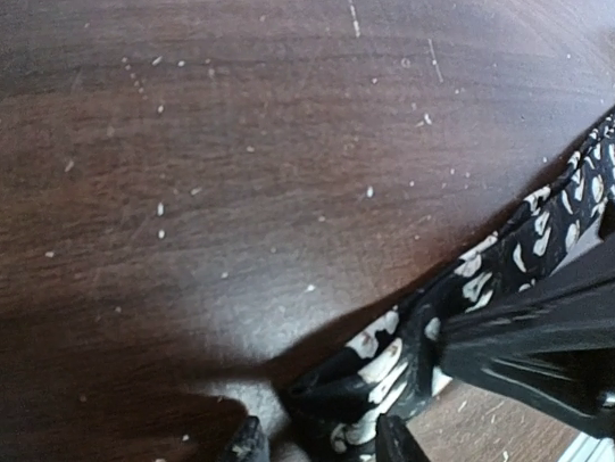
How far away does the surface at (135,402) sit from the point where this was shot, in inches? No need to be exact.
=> 3
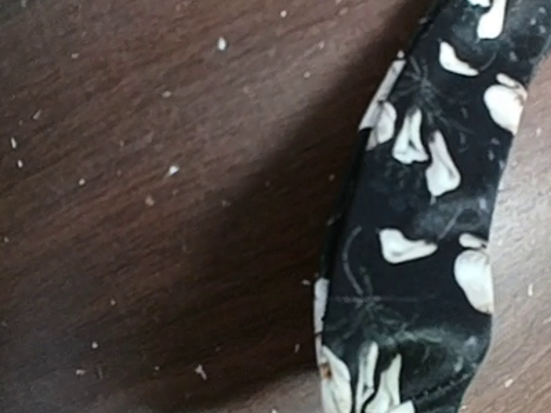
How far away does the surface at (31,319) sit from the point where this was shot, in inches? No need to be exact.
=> 5
